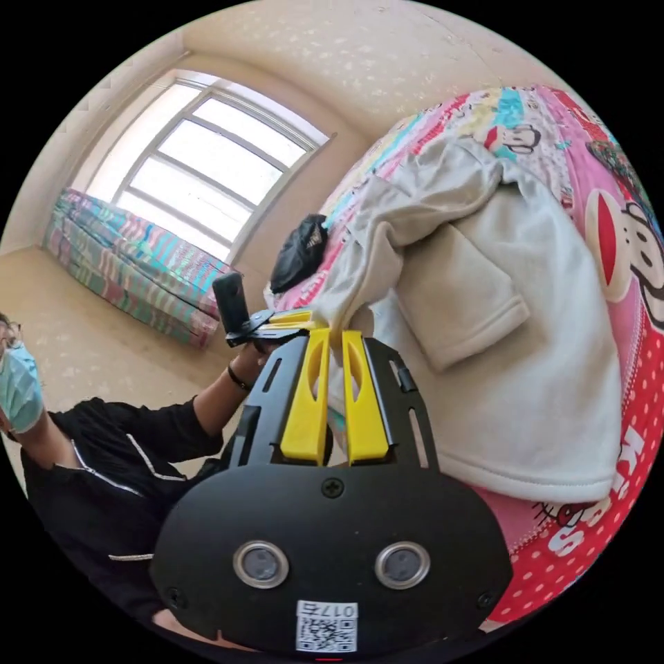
The distance between the lens and the spot at pixel x=255, y=493 is 4.1 cm.
The spot at pixel x=197, y=339 sits deeper in the scene than the spot at pixel x=271, y=476, by 133.6 cm.
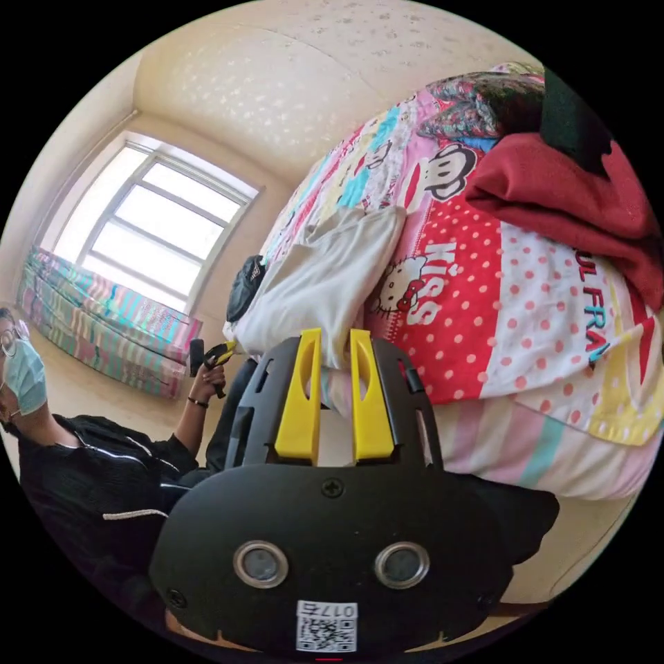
The distance between the lens and the spot at pixel x=281, y=402 is 7.4 cm.
The spot at pixel x=235, y=178 sits deeper in the scene than the spot at pixel x=453, y=415, by 130.6 cm.
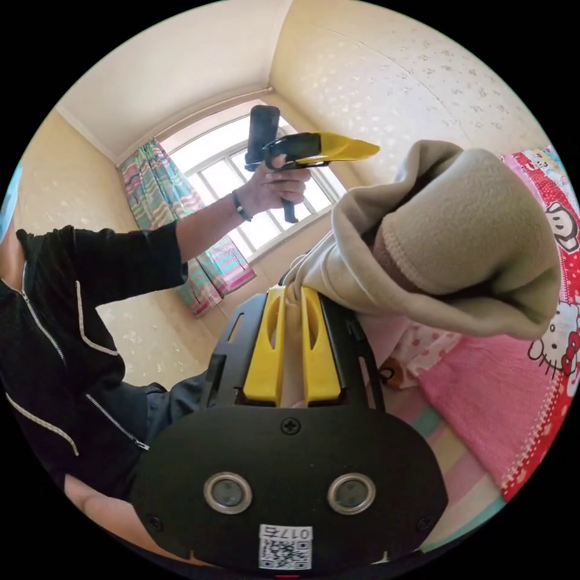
The distance between the lens and the spot at pixel x=234, y=179 is 171.2 cm.
The spot at pixel x=237, y=254 sits deeper in the scene than the spot at pixel x=322, y=379, by 146.8 cm.
